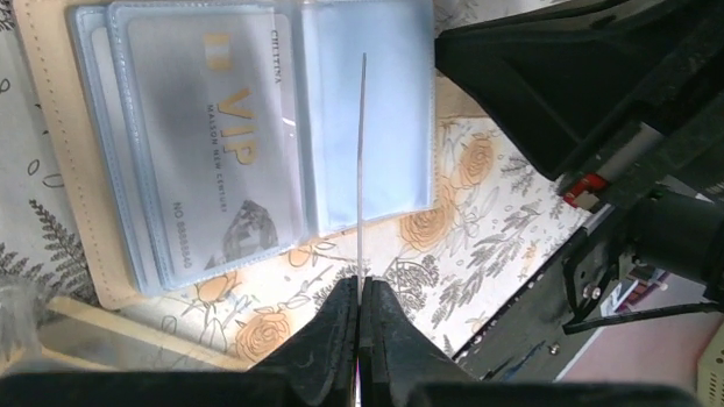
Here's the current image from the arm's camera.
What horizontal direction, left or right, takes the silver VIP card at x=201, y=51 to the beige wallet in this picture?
left
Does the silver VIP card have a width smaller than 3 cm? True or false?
false
